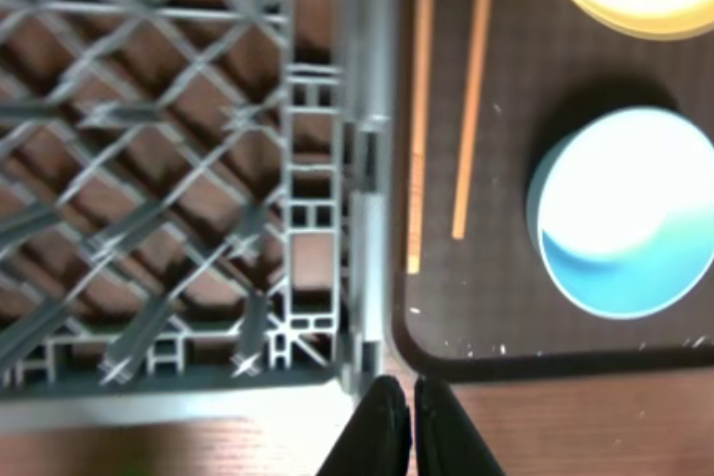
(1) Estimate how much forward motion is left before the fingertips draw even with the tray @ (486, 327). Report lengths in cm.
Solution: The tray @ (486, 327): 21 cm.
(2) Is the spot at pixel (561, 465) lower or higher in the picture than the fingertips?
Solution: The spot at pixel (561, 465) is lower in the picture.
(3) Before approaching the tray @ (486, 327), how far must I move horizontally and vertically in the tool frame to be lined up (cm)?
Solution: Move the gripper 5 cm right and 15 cm down.
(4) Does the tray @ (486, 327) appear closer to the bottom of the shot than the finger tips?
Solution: No.
